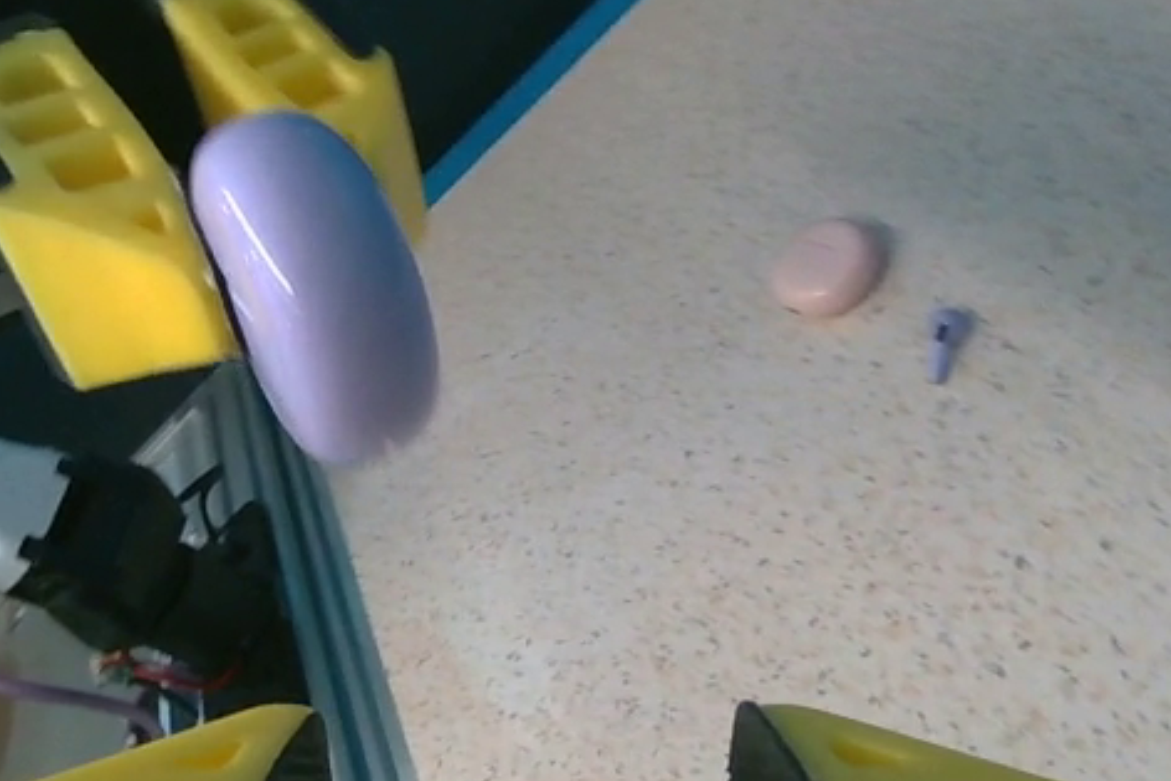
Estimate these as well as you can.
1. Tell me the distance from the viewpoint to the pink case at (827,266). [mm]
about 434 mm
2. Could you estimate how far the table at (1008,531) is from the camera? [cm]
about 33.7 cm
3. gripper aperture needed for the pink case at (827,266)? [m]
about 0.051 m
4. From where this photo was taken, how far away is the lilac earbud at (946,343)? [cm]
about 38.4 cm
